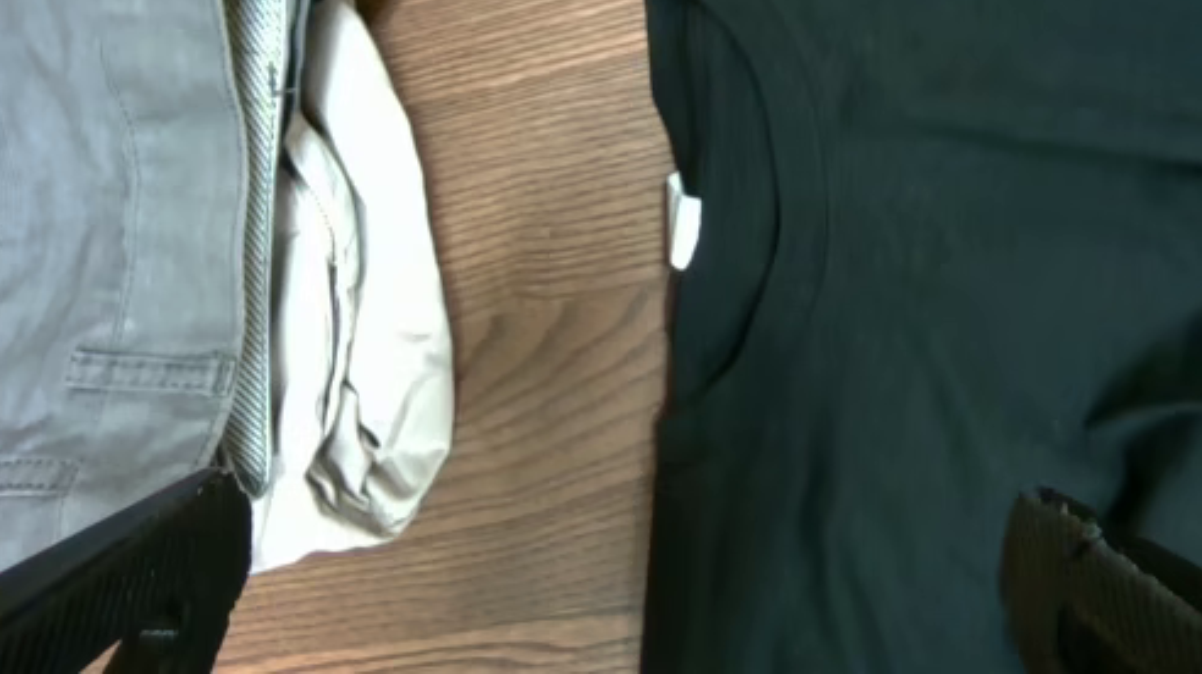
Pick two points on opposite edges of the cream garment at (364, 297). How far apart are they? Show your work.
Physical size ≈ 18.1 cm
Edge pixels: (347, 547), (381, 59)
Apparent size = √((381 − 347)² + (547 − 59)²) = 489 px
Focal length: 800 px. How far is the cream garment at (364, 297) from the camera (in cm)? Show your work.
Distance from the camera = focal length × physical size / apparent size = 800 × 18.1 / 489 = 29.6 cm
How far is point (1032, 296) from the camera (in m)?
0.29
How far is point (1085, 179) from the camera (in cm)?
29.0
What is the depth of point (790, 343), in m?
0.30
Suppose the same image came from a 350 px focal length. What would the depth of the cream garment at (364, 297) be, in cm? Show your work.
Distance from the camera = focal length × physical size / apparent size = 350 × 18.1 / 489 = 13.0 cm
